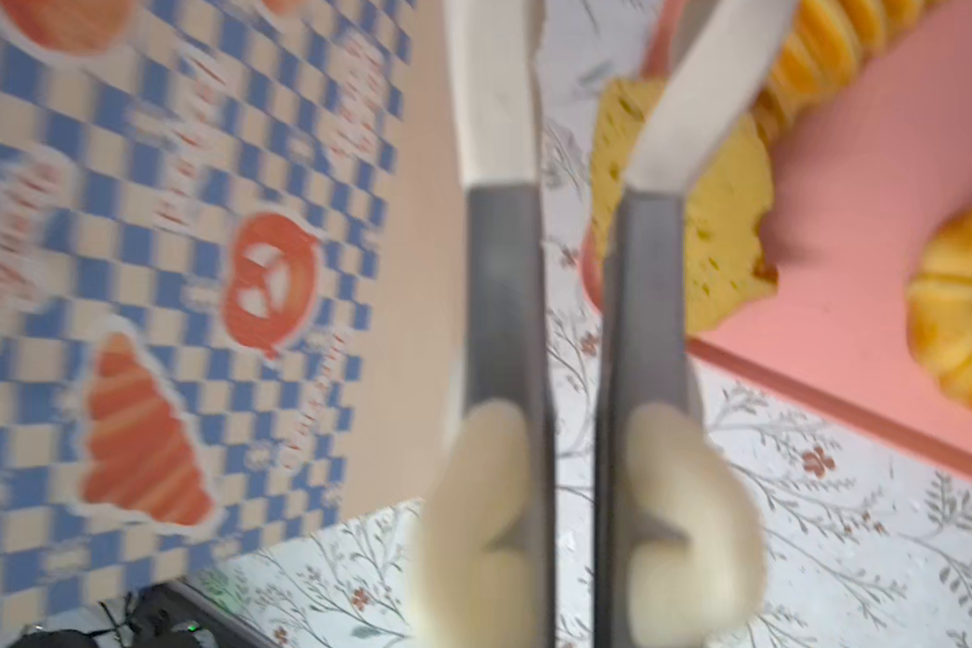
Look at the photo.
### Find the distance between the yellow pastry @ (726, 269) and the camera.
284 mm

